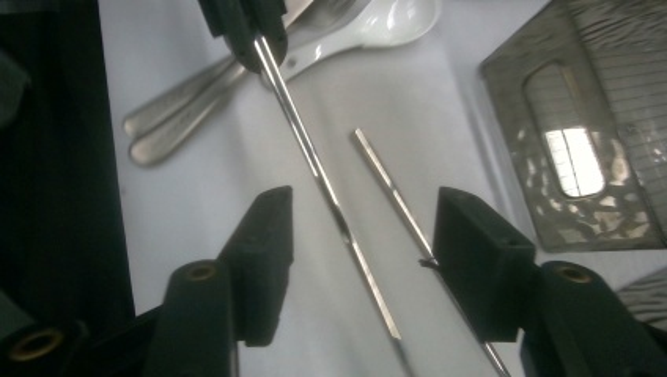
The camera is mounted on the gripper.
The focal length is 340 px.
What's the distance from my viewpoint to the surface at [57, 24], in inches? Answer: 9.7 inches
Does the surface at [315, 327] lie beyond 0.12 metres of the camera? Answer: Yes
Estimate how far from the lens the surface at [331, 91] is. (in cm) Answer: 22.5 centimetres
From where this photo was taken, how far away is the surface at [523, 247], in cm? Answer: 6.9 centimetres
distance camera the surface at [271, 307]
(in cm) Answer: 7.5 centimetres
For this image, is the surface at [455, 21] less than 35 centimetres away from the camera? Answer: Yes
